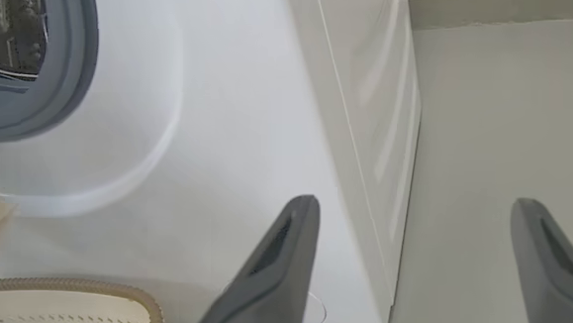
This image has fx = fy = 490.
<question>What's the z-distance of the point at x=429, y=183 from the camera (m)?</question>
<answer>The camera is 0.666 m from the point at x=429, y=183.</answer>
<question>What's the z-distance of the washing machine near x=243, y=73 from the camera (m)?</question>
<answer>The camera is 0.319 m from the washing machine near x=243, y=73.</answer>
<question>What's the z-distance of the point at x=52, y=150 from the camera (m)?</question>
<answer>The camera is 0.459 m from the point at x=52, y=150.</answer>
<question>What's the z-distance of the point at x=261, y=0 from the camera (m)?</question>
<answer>The camera is 0.279 m from the point at x=261, y=0.</answer>
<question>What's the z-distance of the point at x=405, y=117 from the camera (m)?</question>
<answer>The camera is 0.621 m from the point at x=405, y=117.</answer>
